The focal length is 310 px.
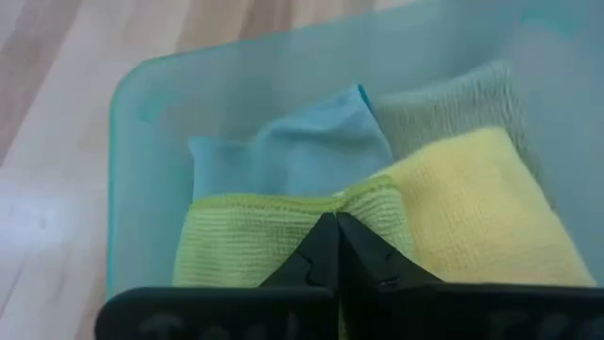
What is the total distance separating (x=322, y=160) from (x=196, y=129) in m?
0.091

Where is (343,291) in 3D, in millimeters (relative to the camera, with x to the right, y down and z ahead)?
(11, 33, 84)

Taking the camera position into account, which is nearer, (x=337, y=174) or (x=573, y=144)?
(x=337, y=174)

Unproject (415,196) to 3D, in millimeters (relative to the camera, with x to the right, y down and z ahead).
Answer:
(45, 10, 123)

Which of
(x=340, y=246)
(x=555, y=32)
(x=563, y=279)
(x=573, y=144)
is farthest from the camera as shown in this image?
(x=555, y=32)

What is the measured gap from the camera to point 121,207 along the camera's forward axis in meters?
0.178

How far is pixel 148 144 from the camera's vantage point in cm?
19.1

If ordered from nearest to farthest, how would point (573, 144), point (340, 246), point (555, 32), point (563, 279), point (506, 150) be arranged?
point (340, 246)
point (563, 279)
point (506, 150)
point (573, 144)
point (555, 32)

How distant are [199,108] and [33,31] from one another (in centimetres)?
16.2

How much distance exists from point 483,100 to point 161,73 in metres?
0.204

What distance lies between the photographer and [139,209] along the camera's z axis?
6.94 inches

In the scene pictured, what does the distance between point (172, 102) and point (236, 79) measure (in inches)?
1.75

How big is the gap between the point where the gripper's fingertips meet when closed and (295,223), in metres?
0.016

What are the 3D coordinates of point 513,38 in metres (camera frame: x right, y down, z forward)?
(0.137, -0.086, 0.197)

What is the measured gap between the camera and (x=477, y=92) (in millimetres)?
170

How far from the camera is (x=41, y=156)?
195mm

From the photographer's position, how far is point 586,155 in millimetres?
167

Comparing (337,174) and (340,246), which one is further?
(337,174)

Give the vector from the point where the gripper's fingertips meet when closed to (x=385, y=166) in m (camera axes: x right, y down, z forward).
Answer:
(0.026, -0.021, 0.029)

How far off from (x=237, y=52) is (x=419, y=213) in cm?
16.2

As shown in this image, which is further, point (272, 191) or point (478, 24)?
point (478, 24)

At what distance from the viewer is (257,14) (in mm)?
223

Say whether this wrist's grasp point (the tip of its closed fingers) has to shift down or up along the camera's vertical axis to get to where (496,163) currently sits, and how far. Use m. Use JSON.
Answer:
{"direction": "up", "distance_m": 0.022}

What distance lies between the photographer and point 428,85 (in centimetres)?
18.9

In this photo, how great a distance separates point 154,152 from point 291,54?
0.357 feet

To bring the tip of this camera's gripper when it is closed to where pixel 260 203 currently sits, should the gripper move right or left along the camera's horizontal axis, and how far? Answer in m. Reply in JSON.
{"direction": "left", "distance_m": 0.027}

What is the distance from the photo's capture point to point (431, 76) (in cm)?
19.2
